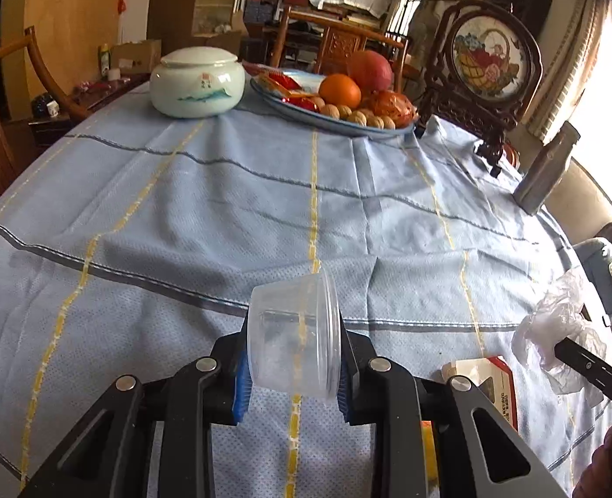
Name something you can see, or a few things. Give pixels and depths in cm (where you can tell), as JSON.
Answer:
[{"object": "carved framed ornament", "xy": [491, 66], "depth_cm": 35.7}, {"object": "clear plastic cup", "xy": [295, 337]}, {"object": "fruit plate", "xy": [337, 127], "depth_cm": 35.5}, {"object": "grey metal bottle", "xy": [544, 169]}, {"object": "blue tablecloth", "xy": [206, 210], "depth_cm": 20.6}, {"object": "white lidded jar", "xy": [197, 83], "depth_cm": 26.2}]

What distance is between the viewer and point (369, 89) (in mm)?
392

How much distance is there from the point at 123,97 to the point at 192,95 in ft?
0.59

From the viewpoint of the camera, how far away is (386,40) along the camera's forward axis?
2.789 feet

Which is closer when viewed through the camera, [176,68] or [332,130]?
[176,68]

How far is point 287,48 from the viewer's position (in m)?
3.13

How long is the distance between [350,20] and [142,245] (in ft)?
16.88

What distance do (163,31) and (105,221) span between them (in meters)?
2.30

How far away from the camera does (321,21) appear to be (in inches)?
31.83

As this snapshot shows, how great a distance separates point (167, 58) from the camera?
255 mm

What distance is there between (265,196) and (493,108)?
541mm

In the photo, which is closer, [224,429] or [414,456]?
[414,456]

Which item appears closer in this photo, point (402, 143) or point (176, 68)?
point (176, 68)

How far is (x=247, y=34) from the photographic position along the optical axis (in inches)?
111.85

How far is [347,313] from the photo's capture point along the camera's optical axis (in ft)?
0.58

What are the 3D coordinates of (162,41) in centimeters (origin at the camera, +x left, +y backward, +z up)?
(112.4, -144.6, 166.5)

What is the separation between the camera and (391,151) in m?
0.38

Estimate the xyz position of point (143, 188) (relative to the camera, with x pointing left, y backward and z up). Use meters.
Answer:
(0.145, -0.206, 0.054)
